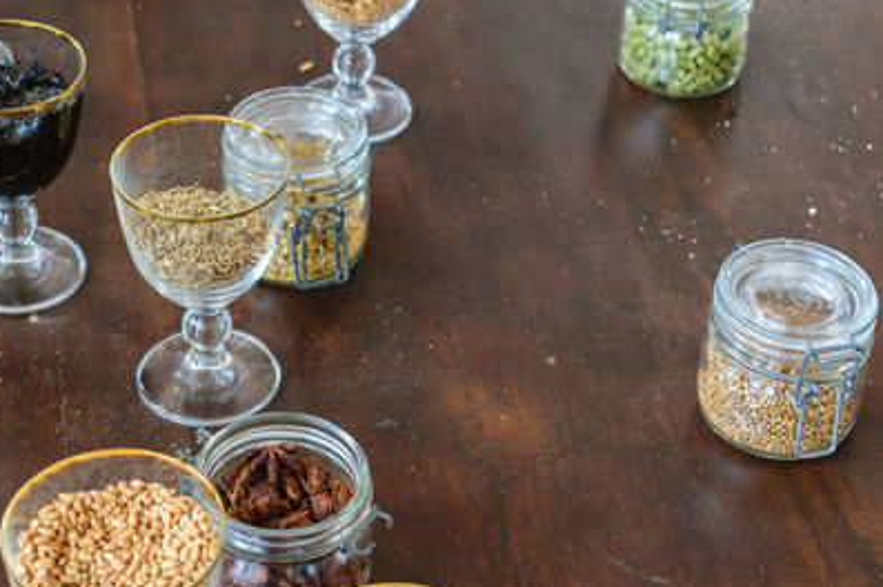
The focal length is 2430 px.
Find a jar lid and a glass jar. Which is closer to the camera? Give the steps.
Jar lid: at (305, 134), depth: about 121.4 cm
Glass jar: at (786, 347), depth: about 108.3 cm
Depths: 108.3 < 121.4
Closer to the camera: glass jar
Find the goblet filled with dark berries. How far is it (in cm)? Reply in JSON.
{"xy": [10, 156], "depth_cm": 115.6}
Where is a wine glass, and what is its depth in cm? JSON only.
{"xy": [201, 261], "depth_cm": 108.9}
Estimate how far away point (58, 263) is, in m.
1.220
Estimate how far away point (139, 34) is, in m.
1.378
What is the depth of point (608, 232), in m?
1.234
